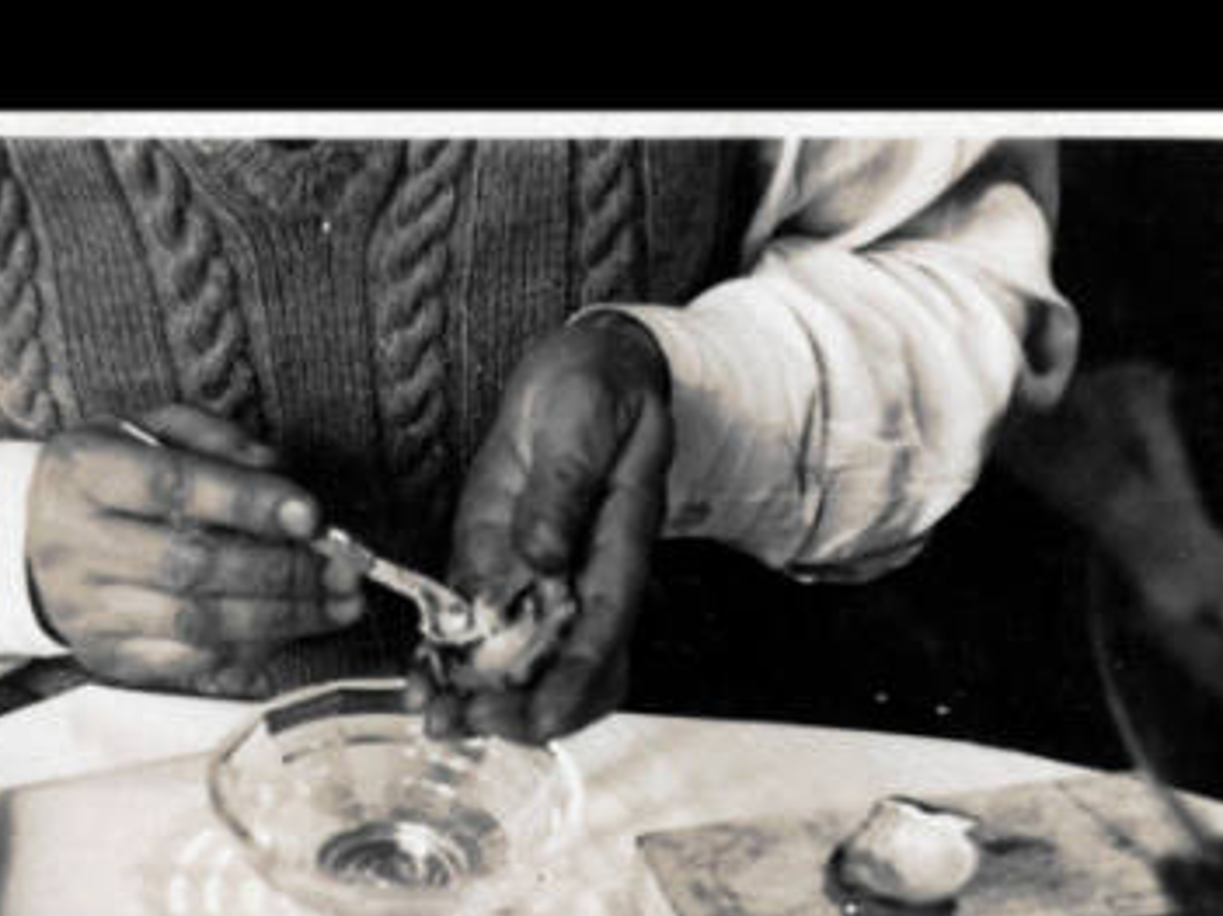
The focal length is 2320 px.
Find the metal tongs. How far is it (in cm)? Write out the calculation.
Location: (385, 572)
Edge pixels: (123, 419), (486, 635)
Apparent span = sqrt((486 - 123)**2 + (635 - 419)**2) = 422 px
Real span ~ 14.4 cm
Depth = focal length * real span / apparent span = 2320 * 14.4 / 422 = 79.2 cm
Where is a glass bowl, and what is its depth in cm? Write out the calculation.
Location: (388, 809)
Edge pixels: (207, 774), (562, 841)
Apparent span = sqrt((562 - 207)**2 + (841 - 774)**2) = 361 px
Real span ~ 12.6 cm
Depth = focal length * real span / apparent span = 2320 * 12.6 / 361 = 81.0 cm
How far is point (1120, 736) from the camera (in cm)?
82.4
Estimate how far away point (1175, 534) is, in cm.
81.6
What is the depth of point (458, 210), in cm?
79.4
